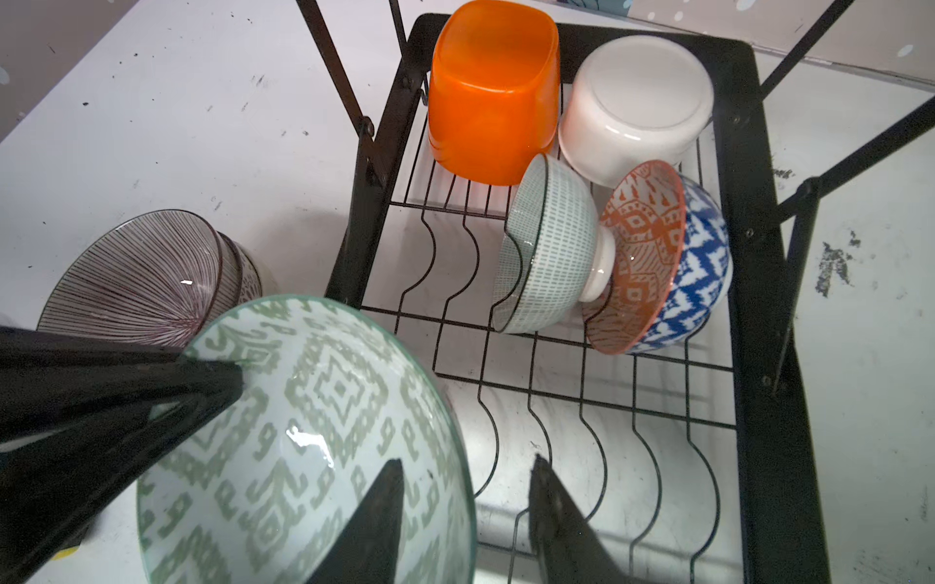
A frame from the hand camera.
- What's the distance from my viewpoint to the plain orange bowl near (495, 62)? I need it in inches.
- roughly 8.8 in
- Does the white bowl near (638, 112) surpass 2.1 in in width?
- yes
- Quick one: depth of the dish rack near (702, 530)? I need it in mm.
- roughly 218 mm
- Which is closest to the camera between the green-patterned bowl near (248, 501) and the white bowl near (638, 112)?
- the green-patterned bowl
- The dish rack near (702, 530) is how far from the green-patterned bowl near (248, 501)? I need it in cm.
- roughly 26.9 cm
